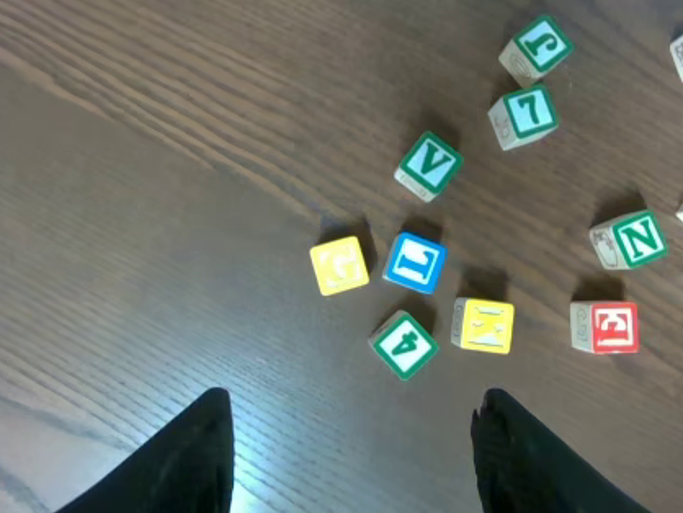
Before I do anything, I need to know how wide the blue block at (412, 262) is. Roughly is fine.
about 3cm

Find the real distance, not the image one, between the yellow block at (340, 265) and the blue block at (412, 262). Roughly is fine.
about 4cm

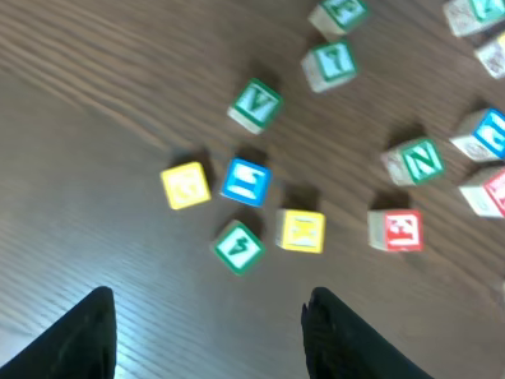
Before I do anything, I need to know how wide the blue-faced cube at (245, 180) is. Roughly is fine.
about 3cm

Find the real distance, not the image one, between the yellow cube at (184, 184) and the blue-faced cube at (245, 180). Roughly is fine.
about 5cm

